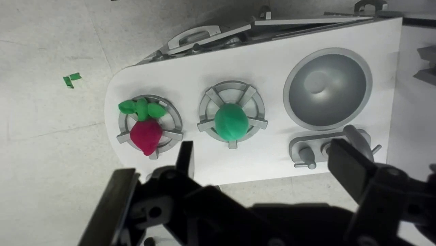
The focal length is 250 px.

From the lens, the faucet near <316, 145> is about 50.7 cm away.
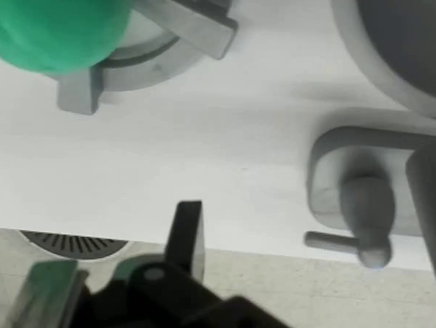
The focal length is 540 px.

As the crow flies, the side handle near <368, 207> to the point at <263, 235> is 8.5 cm.
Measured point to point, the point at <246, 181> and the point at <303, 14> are 9.6 cm apart.
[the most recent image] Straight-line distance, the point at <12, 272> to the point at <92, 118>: 93.6 cm.
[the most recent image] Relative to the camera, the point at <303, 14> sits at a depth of 23.7 cm.
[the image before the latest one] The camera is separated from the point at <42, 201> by 118.9 cm.
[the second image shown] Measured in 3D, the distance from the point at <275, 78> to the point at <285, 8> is 3.4 cm.
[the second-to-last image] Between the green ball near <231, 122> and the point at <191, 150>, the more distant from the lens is the green ball near <231, 122>.
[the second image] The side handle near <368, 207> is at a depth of 24.3 cm.
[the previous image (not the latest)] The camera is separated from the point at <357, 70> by 45.7 cm.
